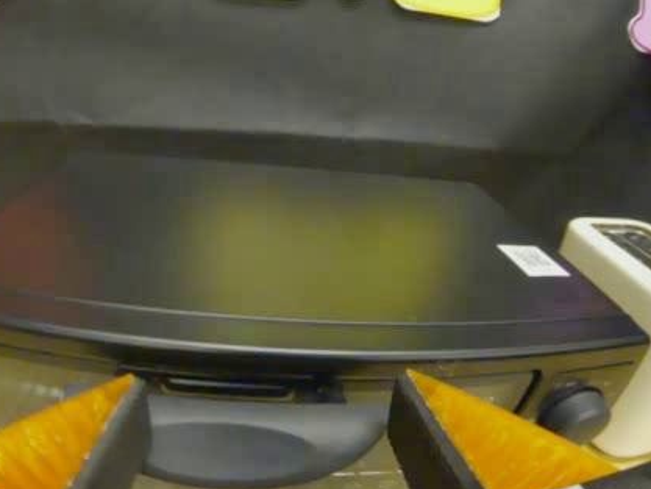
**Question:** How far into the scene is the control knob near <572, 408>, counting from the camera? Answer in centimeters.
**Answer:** Around 19.6 centimeters

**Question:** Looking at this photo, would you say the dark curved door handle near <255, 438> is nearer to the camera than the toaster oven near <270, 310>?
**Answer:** Yes

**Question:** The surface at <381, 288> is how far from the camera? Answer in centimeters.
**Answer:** Around 21.4 centimeters

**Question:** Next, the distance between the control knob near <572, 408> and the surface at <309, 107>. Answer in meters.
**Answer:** Around 0.430 meters

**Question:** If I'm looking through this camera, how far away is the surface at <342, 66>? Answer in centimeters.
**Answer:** Around 52.1 centimeters

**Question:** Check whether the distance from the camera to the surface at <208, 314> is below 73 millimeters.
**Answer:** No

